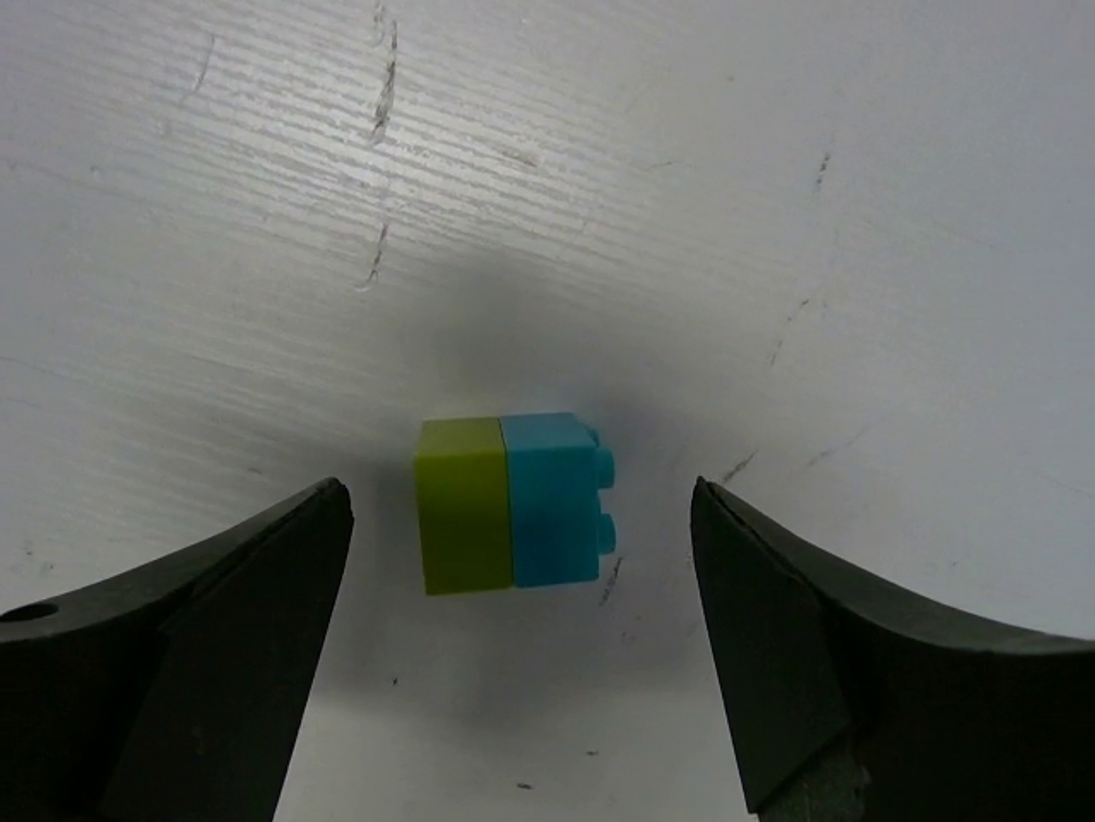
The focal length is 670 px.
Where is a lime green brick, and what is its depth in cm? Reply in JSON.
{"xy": [462, 483], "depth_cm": 13.8}
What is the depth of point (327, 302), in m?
0.16
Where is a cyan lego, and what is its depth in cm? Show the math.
Position in the image: (556, 461)
Opposite edges: (510, 502), (597, 495)
Apparent span = √((597 - 510)² + (502 - 495)²) = 87 px
Physical span ≈ 1.9 cm
Distance = focal length × physical span / apparent span = 670 × 1.9 / 87 = 14.6 cm
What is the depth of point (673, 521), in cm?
18.1
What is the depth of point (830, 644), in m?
0.08
